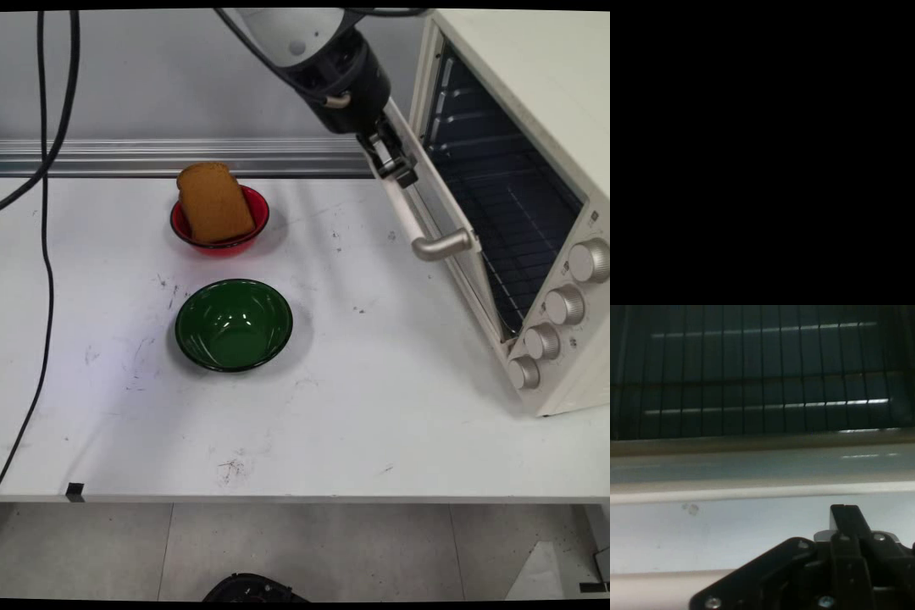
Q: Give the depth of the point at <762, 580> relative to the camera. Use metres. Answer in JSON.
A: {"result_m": 0.113}
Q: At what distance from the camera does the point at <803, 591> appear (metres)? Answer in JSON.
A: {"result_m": 0.127}
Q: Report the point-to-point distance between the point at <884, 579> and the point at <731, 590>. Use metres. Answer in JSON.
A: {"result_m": 0.047}
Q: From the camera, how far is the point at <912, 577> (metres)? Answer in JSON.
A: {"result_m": 0.105}
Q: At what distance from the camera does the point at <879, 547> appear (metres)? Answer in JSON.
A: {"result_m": 0.127}
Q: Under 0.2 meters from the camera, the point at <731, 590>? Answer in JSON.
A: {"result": true}
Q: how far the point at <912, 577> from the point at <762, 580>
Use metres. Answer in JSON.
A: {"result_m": 0.042}
